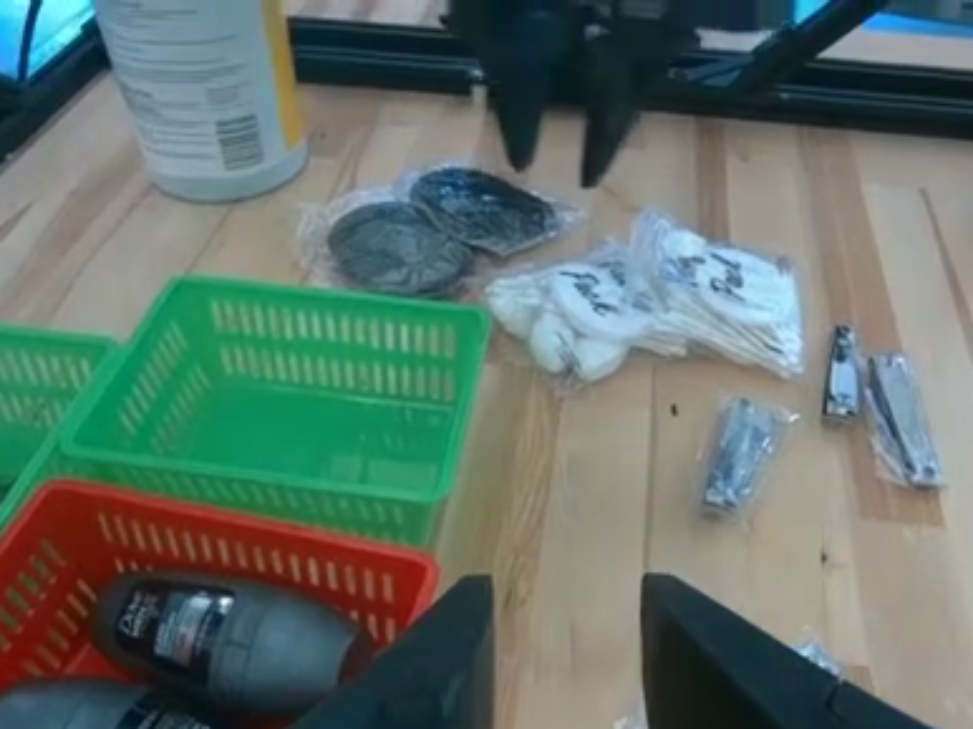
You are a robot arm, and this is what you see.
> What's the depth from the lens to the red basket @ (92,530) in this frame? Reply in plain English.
The image puts the red basket @ (92,530) at a depth of 30.6 cm.
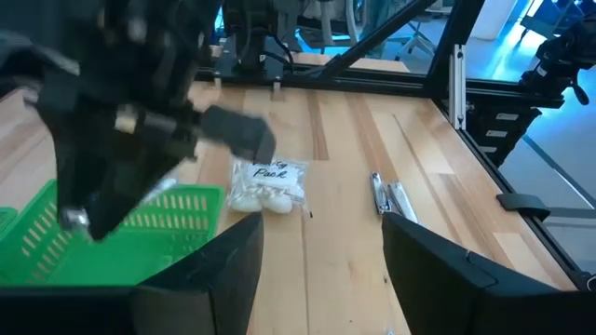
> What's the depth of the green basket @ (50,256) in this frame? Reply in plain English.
The image puts the green basket @ (50,256) at a depth of 25.3 cm.
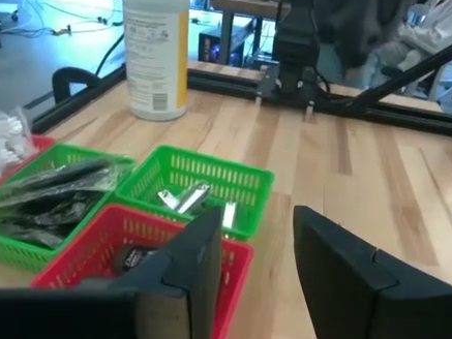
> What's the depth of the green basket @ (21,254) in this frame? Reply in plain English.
The image puts the green basket @ (21,254) at a depth of 29.8 cm.
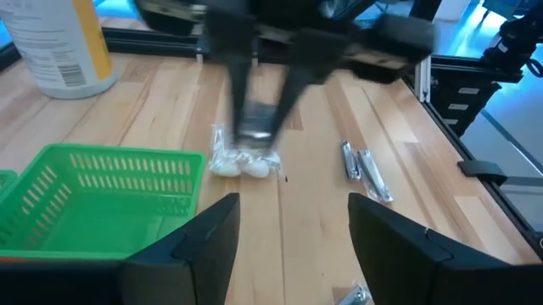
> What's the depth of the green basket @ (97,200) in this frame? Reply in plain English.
The image puts the green basket @ (97,200) at a depth of 28.5 cm.
